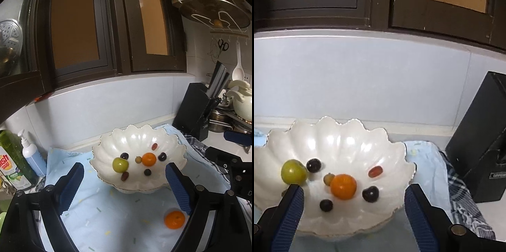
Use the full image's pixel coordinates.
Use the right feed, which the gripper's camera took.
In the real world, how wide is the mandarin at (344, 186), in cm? 4.4 centimeters
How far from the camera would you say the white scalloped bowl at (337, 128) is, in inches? 17.8 inches
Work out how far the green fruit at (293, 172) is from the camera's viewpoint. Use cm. 33.9 centimeters
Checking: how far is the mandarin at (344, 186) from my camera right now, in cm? 33.2 centimeters
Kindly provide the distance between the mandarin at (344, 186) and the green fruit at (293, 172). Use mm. 87 millimeters
